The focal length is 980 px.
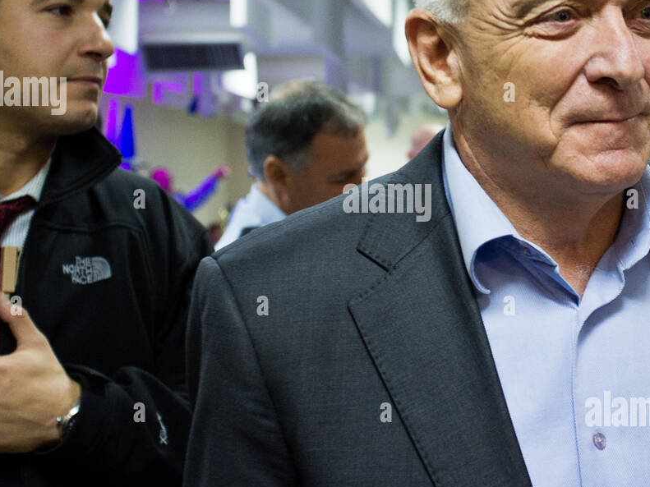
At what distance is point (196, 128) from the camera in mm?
18476

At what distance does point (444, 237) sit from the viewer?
144 cm

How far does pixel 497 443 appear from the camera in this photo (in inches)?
50.1

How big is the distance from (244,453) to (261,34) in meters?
7.28

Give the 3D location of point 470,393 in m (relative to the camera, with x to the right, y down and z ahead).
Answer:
(0.19, 0.20, 1.30)

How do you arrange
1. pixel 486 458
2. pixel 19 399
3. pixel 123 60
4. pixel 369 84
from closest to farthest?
pixel 486 458 < pixel 19 399 < pixel 123 60 < pixel 369 84

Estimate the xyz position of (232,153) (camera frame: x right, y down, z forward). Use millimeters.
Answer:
(-1947, -1887, 20719)

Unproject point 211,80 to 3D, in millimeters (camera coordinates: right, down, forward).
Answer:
(-1528, -2214, 13324)

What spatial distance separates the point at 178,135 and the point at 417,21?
16.1 metres

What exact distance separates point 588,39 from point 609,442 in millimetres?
564

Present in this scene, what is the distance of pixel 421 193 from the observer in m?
1.50

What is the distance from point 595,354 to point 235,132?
19879 millimetres

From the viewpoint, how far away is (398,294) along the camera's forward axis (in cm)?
137

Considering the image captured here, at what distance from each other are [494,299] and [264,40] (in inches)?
292

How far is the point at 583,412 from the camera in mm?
1331

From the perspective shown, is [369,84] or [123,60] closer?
[123,60]

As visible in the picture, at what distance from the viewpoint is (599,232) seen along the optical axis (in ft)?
4.86

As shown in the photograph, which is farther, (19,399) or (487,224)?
(19,399)

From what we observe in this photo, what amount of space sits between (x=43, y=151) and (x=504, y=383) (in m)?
1.06

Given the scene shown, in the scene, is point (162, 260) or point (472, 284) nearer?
point (472, 284)

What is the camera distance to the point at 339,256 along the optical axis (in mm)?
1418

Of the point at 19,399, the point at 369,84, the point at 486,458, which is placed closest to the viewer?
the point at 486,458

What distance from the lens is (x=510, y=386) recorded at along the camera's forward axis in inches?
53.1
